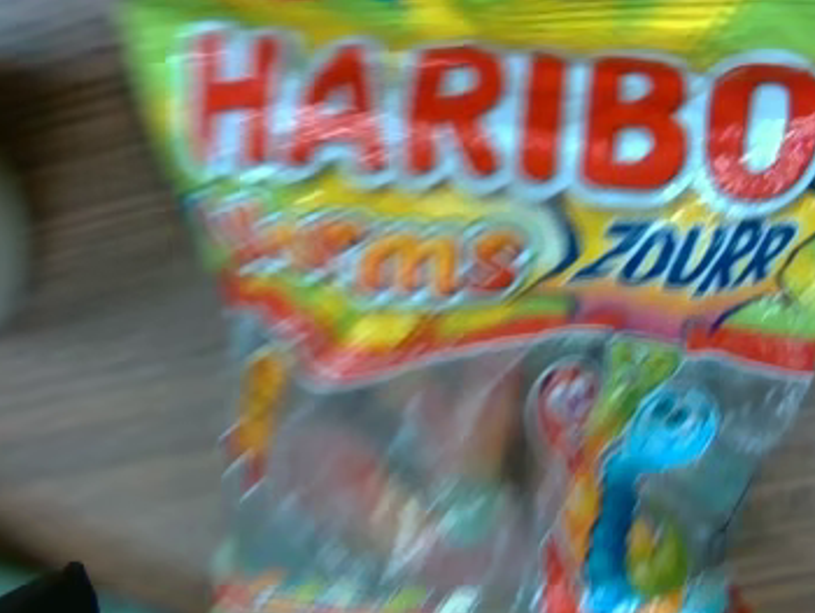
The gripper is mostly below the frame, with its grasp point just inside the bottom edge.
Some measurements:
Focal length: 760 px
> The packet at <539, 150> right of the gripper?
yes
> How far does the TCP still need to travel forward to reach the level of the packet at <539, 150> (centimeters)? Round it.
Around 5 centimeters forward.
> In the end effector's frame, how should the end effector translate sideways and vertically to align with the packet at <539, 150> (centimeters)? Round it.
It's 1 centimeter right and 5 centimeters up in the gripper's frame.
